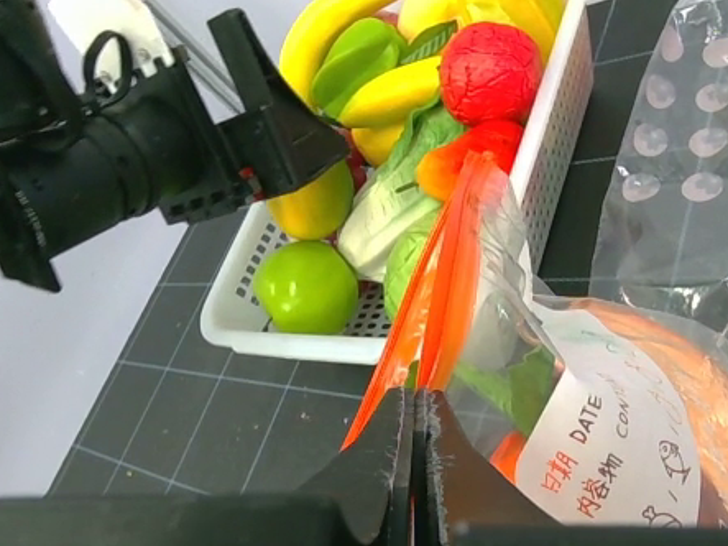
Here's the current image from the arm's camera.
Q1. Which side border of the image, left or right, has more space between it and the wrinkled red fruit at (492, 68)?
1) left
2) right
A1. 1)

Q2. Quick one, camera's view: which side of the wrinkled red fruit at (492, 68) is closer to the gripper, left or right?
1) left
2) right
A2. 1)

